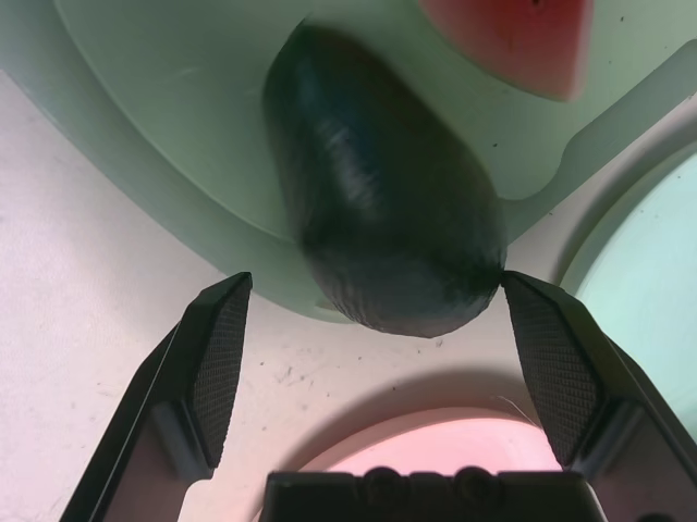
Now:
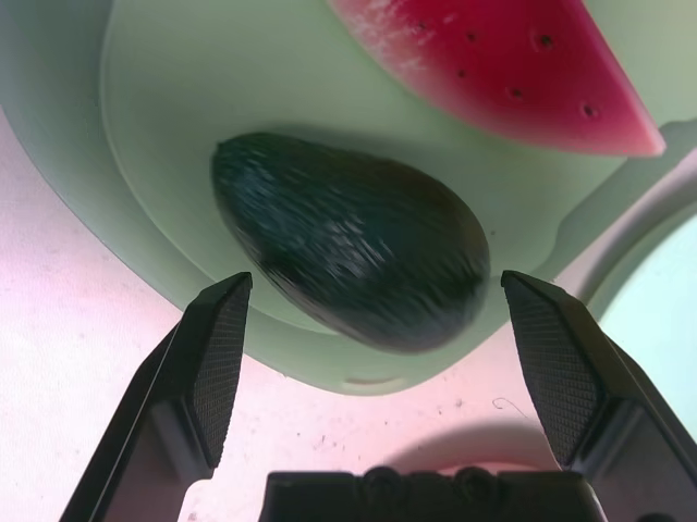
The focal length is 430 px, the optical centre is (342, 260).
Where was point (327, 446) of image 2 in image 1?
[293, 380]
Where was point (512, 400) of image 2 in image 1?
[495, 346]
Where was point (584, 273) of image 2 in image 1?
[584, 206]
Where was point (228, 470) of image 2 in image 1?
hidden
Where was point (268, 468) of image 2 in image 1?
hidden
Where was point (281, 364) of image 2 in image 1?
hidden
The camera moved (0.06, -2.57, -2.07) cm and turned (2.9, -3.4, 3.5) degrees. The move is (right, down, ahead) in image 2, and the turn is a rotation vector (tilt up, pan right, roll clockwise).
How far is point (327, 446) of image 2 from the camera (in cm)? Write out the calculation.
In image 1: (293, 380)
Lens distortion: small
Without the rotation = (293, 380) rotated by (-2.9, 3.4, -3.5) degrees = (326, 405)
Disparity in y = 405 − 446 = -41 px
Pixels from centre = 405 − 260 = 145 px
Depth = (focal length × move down − pixels from centre × move ahead) / disparity = (430 × (-2.57) − 145 × (-2.07)) / (-41) = (-1105.1 − (-300.15)) / (-41) = -804.95 / (-41) = 19.6 cm
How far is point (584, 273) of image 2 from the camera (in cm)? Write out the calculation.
In image 1: (584, 206)
Lens distortion: small
Without the rotation = (584, 206) rotated by (-2.9, 3.4, -3.5) degrees = (614, 211)
Disparity in y = 211 − 273 = -62 px
Pixels from centre = 211 − 260 = -49 px
Depth = (focal length × move down − pixels from centre × move ahead) / disparity = (430 × (-2.57) − (-49) × (-2.07)) / (-62) = (-1105.1 − 101.43) / (-62) = -1206.53 / (-62) = 19.5 cm
